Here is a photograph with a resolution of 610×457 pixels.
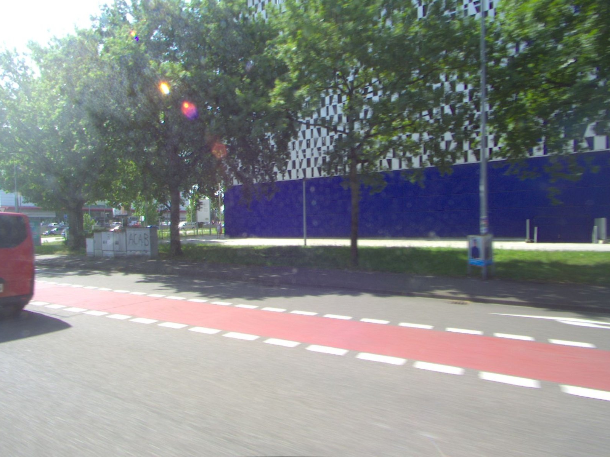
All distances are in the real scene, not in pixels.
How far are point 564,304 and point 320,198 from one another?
23.2 metres

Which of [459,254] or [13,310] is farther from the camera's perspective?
[459,254]

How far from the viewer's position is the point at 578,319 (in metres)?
7.26

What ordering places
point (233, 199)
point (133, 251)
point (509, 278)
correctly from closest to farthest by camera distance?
1. point (509, 278)
2. point (133, 251)
3. point (233, 199)

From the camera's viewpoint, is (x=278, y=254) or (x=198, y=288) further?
(x=278, y=254)

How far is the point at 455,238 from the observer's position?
2584 centimetres

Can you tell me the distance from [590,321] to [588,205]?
19149 mm

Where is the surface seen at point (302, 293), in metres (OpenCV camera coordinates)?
(-0.08, 1.65, 9.92)

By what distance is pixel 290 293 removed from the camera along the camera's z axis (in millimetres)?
9795

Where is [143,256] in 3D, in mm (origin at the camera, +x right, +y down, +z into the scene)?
(-8597, 1413, 19435)

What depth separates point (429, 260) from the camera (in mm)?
15425

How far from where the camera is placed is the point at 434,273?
41.6 feet

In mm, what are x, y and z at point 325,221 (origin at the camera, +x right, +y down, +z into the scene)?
(1622, -534, 30580)

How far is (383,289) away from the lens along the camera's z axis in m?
10.1

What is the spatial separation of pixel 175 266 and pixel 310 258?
6086mm

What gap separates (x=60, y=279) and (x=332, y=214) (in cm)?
2102

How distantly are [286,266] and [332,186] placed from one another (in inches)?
624

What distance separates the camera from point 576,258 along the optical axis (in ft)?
49.6

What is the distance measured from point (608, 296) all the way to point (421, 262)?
6654mm

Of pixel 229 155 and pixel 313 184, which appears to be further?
pixel 313 184

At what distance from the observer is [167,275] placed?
13491mm

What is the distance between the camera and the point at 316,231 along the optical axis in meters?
31.0

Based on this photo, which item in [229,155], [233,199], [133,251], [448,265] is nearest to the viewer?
[448,265]
